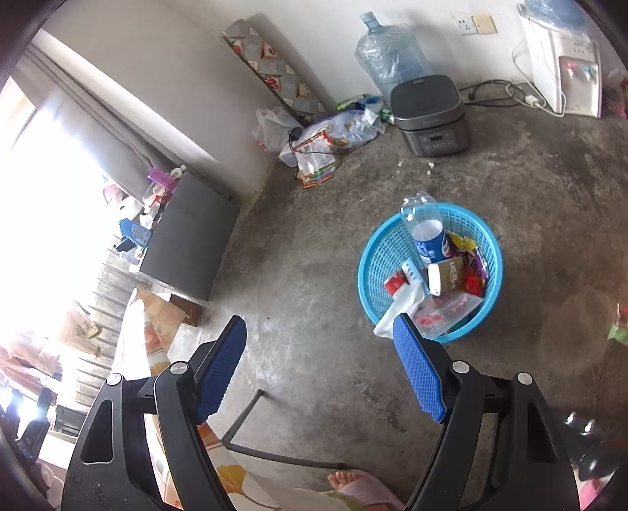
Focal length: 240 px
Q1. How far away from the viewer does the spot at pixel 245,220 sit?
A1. Approx. 1.190 m

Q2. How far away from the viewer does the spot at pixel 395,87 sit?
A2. Approx. 0.643 m

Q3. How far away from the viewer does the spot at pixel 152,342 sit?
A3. Approx. 0.309 m

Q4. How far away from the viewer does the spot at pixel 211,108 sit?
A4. Approx. 0.932 m

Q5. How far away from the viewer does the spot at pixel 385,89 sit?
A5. Approx. 0.774 m

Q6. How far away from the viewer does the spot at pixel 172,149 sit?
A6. Approx. 1.031 m

